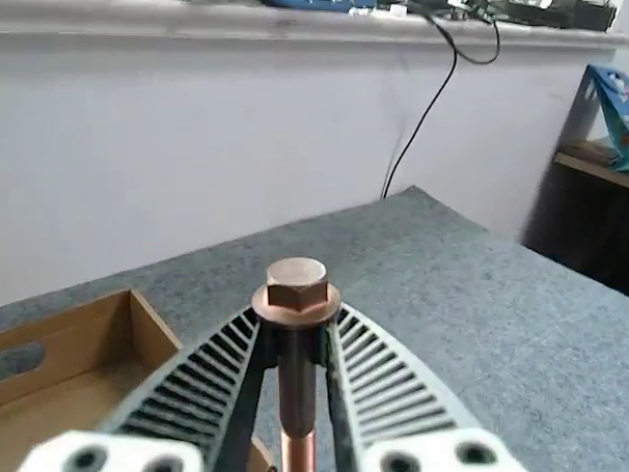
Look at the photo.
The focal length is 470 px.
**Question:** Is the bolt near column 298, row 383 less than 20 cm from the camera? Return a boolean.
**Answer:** true

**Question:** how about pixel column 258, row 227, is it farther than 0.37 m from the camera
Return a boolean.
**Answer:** true

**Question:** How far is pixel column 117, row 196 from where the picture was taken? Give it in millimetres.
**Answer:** ~434 mm

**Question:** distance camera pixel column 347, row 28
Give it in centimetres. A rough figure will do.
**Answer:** ~51 cm

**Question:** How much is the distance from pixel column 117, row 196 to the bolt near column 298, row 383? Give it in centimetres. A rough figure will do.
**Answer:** ~37 cm

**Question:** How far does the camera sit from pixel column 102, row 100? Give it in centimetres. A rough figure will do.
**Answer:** ~39 cm

